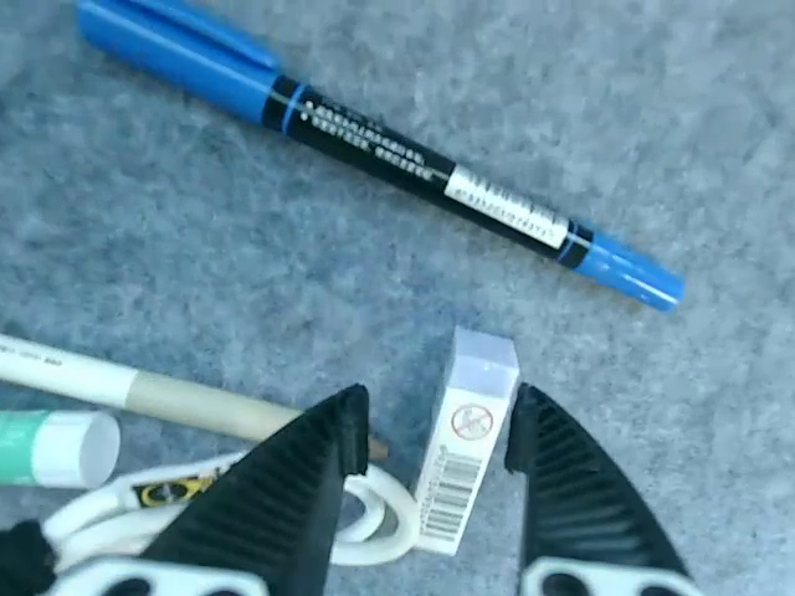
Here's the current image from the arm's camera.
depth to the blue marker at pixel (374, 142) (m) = 0.119
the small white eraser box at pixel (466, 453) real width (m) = 0.016
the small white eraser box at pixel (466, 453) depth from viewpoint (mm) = 138
